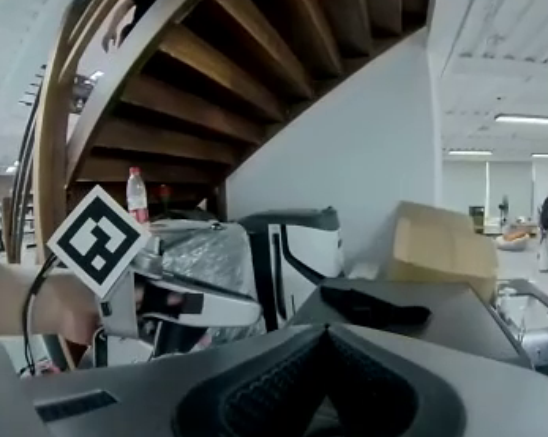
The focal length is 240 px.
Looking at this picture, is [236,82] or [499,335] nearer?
[499,335]

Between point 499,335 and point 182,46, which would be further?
point 182,46

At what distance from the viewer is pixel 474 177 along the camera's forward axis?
3.528 m

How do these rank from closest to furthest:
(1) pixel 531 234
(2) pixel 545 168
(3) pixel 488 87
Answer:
(3) pixel 488 87 < (2) pixel 545 168 < (1) pixel 531 234

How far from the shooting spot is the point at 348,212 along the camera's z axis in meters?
1.722

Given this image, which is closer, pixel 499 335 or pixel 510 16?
pixel 499 335

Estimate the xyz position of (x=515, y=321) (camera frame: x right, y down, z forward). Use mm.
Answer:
(1171, 557, 771)

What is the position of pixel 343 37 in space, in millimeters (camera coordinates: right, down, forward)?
(387, -1158, 1239)

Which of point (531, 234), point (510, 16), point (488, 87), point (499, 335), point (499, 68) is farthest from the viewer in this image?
point (531, 234)

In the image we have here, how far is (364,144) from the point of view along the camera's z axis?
1.592 m

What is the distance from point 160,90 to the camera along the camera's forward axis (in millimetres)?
1038

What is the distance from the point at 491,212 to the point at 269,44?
4990 millimetres

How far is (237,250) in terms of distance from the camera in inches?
36.52

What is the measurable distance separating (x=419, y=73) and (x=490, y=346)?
178.0 centimetres

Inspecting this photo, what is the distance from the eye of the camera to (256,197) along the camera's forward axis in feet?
6.648

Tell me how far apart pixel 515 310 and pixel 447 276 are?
1.771ft

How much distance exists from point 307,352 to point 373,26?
189.7 centimetres

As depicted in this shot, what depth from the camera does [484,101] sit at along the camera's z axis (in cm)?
219.7

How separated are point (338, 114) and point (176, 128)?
1.111 meters

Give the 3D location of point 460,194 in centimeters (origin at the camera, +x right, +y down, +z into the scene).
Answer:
(355.1, -43.4, 369.1)

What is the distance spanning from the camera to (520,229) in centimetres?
327.2

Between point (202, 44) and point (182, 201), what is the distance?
4.345ft

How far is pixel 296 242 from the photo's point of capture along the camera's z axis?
4.450ft
